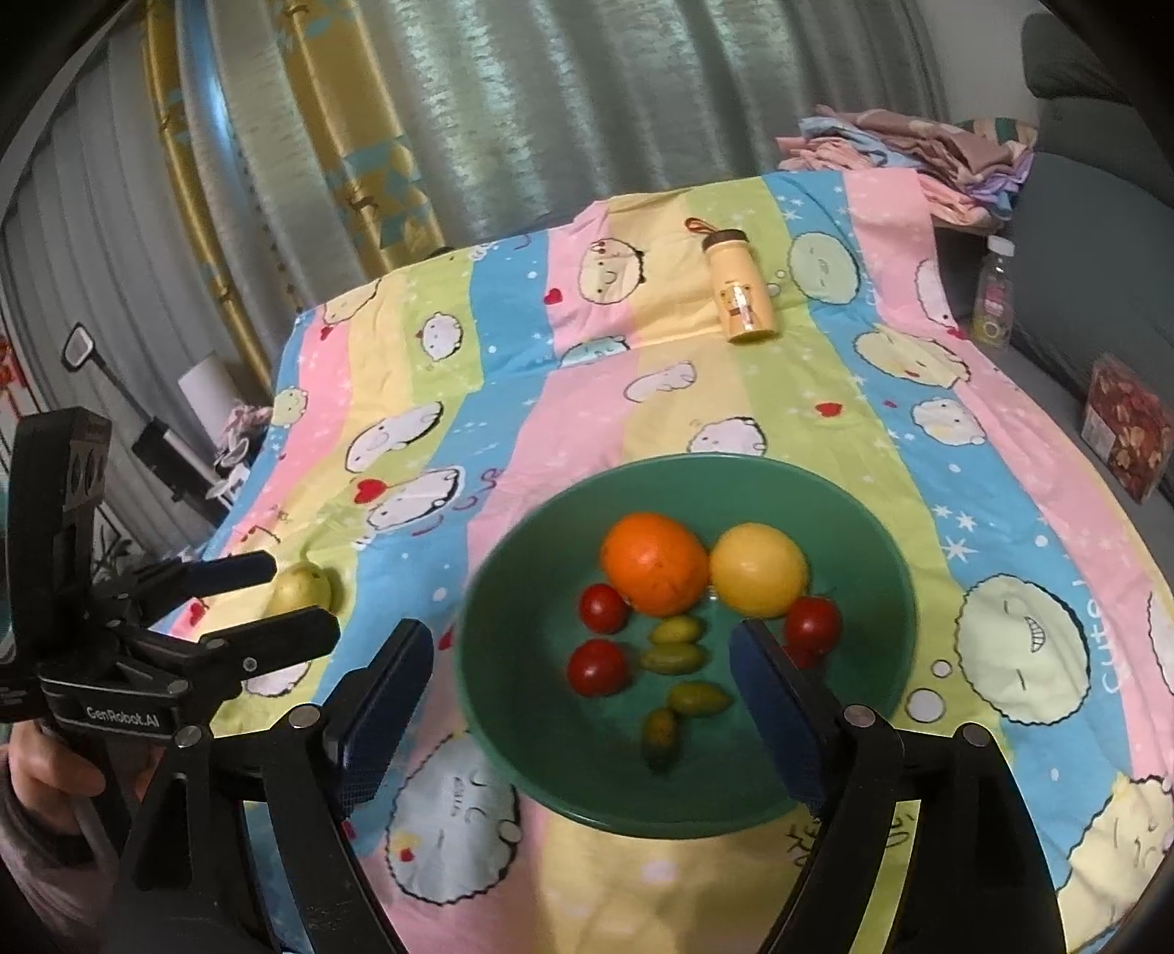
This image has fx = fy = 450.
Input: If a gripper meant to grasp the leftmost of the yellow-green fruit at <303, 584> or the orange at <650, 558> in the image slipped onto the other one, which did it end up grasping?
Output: the orange
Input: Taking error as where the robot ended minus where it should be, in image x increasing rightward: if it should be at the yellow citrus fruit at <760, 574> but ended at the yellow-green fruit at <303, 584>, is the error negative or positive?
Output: negative
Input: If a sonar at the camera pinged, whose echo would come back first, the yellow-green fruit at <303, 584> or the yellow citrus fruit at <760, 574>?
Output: the yellow citrus fruit
